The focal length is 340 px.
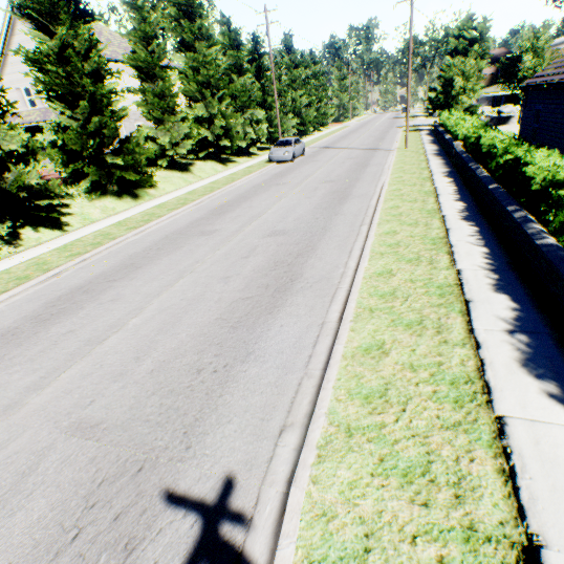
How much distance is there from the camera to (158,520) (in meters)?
3.50

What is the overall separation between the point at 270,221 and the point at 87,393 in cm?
851

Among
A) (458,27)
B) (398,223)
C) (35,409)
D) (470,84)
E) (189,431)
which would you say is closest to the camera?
(189,431)

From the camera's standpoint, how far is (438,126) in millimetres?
30545

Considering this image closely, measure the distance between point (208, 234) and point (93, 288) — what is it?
13.9 ft

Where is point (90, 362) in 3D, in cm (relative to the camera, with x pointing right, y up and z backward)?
(-335, -140, -605)

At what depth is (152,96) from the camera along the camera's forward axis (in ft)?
65.2

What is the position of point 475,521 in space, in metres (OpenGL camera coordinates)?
(1.74, -2.14, -2.99)

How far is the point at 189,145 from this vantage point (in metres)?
21.1

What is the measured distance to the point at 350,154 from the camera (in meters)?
26.2

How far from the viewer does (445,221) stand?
32.5ft

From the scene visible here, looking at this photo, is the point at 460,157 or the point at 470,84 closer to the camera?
the point at 460,157

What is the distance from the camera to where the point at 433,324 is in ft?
18.3

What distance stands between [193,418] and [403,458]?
269cm

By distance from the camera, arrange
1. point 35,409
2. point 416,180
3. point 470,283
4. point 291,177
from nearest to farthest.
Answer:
point 35,409 → point 470,283 → point 416,180 → point 291,177

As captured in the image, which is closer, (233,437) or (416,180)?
(233,437)

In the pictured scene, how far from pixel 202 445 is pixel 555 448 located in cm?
393

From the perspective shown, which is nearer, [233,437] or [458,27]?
[233,437]

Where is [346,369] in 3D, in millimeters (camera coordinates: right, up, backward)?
(953, -1276, -4908)

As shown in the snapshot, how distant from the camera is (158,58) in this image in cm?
1976

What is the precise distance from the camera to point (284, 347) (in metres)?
5.73

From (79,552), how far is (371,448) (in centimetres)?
307

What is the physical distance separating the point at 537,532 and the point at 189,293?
700cm
